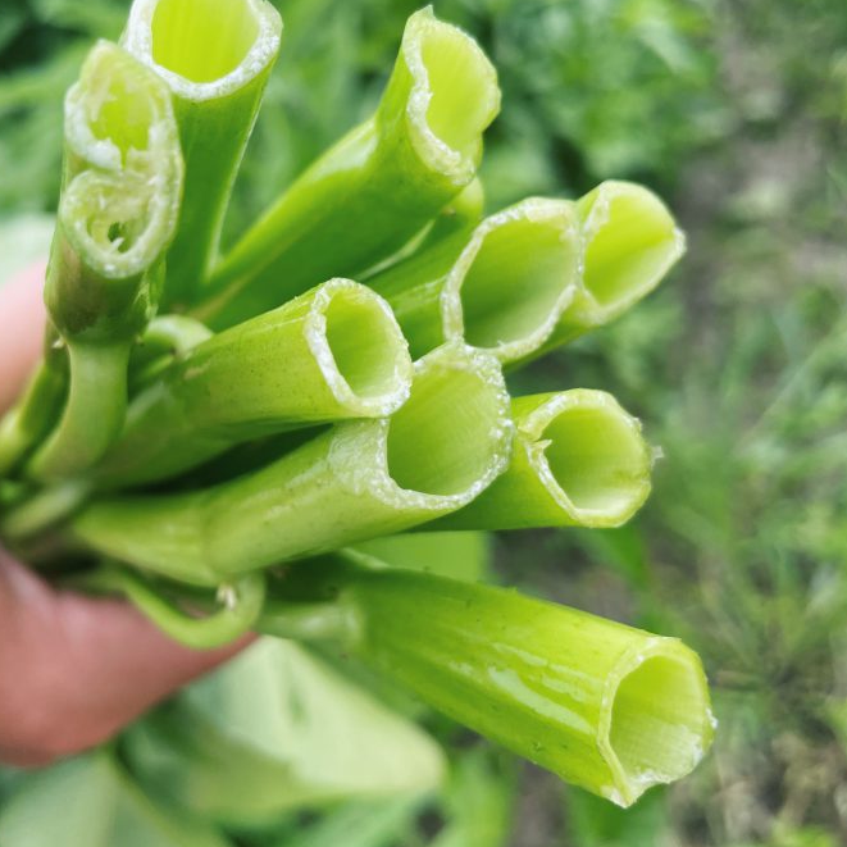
Depth reading at the green vegetable stalk at (320,483)? (in cm) Answer in a sentence. The green vegetable stalk at (320,483) sits 23.2 cm from the camera.
Depth reading at the cut stem end at (655,719)? (in cm) Answer in a sentence. The cut stem end at (655,719) sits 23.1 cm from the camera.
What's the length of the vector from the green vegetable stalk at (320,483) to the cut stem end at (655,719)? (in cm) Answer in a sentence. The segment joining the green vegetable stalk at (320,483) and the cut stem end at (655,719) has a length of 5.9 cm.
Determine the length of the cut stem end at (655,719). (in cm) Answer in a sentence. The physical length of the cut stem end at (655,719) comes to roughly 2.4 cm.
